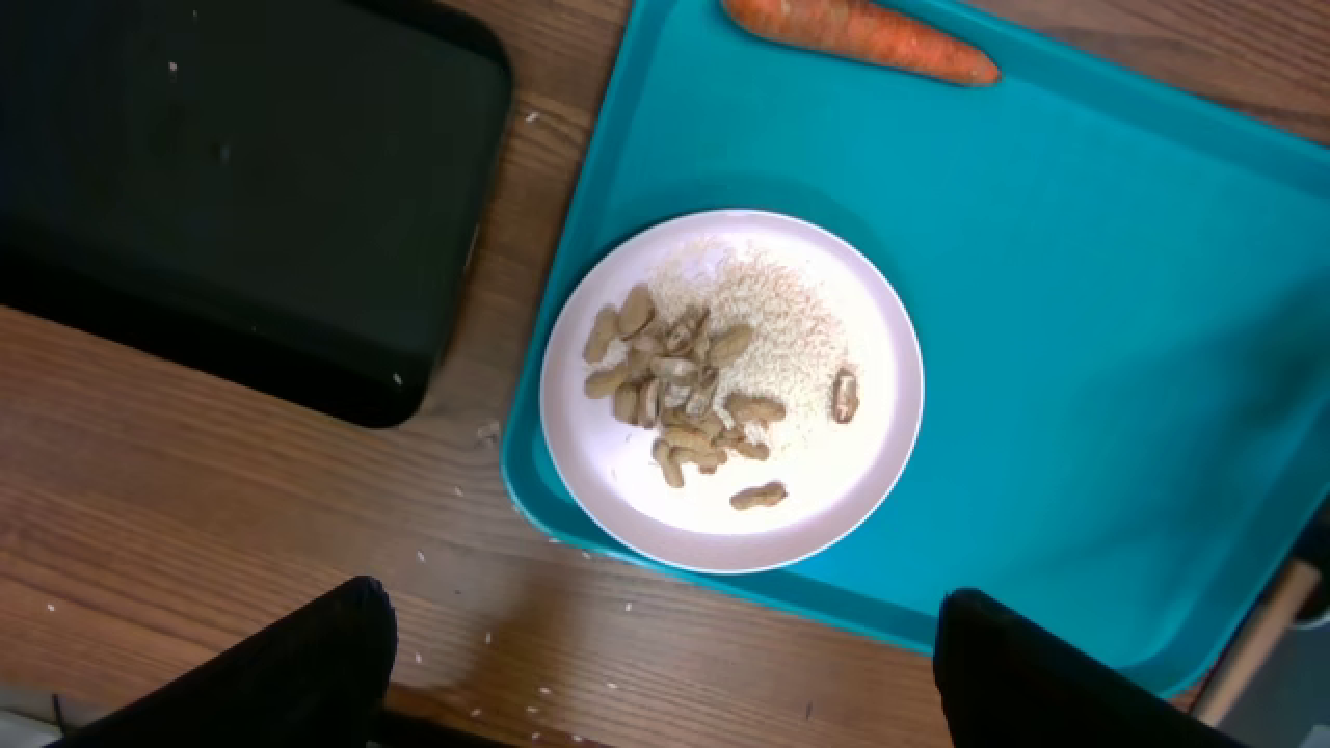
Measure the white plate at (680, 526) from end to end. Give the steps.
Real size ~ 18.7 cm
Endpoints: (541, 391), (921, 391)
Size in pixels = 921 - 541 = 380 px
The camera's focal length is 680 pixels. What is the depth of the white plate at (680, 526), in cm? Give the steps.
Distance = focal length * real size / size in pixels = 680 * 18.7 / 380 = 33.5 cm
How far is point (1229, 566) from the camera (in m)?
0.37
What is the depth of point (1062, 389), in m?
0.35
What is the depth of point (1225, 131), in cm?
30.6
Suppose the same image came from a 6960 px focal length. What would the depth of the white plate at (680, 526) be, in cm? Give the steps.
Distance = focal length * real size / size in pixels = 6960 * 18.7 / 380 = 342.5 cm
